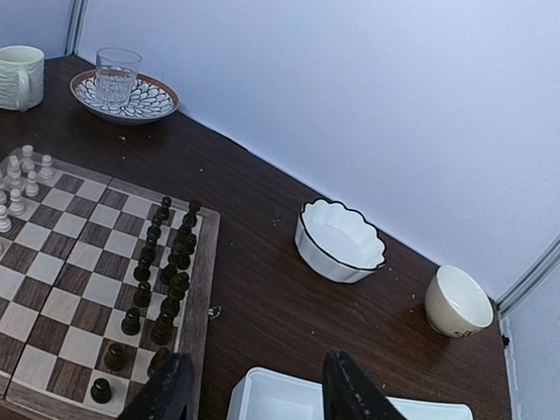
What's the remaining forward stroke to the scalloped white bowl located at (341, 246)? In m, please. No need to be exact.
0.36 m in the pointing direction.

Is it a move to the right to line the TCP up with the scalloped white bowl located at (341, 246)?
yes

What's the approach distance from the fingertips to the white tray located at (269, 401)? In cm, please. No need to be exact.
Still 11 cm.

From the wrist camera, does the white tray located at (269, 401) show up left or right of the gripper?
That's right.

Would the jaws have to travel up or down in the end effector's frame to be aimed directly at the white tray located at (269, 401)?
For pointing at the white tray located at (269, 401), the required vertical shift in gripper coordinates is down.

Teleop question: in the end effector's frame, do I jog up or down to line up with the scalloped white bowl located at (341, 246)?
In the gripper frame, pointing straight at the scalloped white bowl located at (341, 246) requires the gripper to move down.

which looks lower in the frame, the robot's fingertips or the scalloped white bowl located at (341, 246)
In the frame, the robot's fingertips appear lower than the scalloped white bowl located at (341, 246).

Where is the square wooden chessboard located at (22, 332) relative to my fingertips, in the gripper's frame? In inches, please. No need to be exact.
Measured from the fingertips in the gripper's frame, the square wooden chessboard located at (22, 332) lies 7 in to the left, 4 in down and 3 in forward.

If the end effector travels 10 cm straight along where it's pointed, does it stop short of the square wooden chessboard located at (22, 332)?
no

